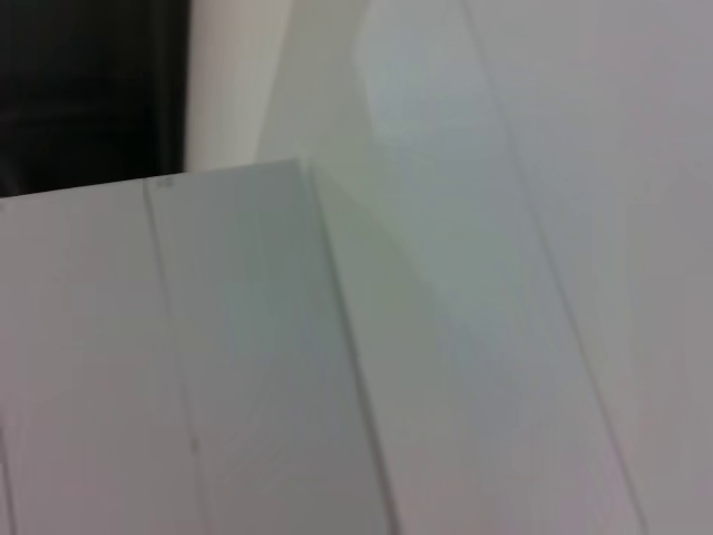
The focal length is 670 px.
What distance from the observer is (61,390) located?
136.4 cm

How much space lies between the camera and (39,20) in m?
2.958

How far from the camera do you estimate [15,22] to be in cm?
295.9

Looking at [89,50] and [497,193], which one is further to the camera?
[89,50]

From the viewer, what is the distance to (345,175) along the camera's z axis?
4.199 feet

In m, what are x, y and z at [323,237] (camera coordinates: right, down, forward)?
(-0.090, -0.071, 1.495)

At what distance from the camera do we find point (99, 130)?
3510 mm

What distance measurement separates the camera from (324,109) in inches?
51.96

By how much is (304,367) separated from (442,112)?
723mm

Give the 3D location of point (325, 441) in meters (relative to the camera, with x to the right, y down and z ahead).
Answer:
(-0.078, 0.354, 1.388)

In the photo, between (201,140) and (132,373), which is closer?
(132,373)

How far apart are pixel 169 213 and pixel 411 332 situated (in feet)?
2.184

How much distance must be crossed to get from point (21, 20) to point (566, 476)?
3.081 m

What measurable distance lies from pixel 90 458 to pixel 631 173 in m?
1.173

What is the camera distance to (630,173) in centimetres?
57.9

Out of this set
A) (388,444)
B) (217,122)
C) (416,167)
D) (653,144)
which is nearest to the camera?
(653,144)

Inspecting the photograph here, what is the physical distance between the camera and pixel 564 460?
743 mm

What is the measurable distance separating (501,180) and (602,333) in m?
0.213

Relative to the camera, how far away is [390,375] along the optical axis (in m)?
1.240

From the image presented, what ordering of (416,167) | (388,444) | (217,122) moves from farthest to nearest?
(217,122) → (388,444) → (416,167)

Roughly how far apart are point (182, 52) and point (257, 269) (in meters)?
1.605

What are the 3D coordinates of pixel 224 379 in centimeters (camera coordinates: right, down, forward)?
(-28.9, 22.8, 140.1)

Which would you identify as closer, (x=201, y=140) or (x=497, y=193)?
(x=497, y=193)
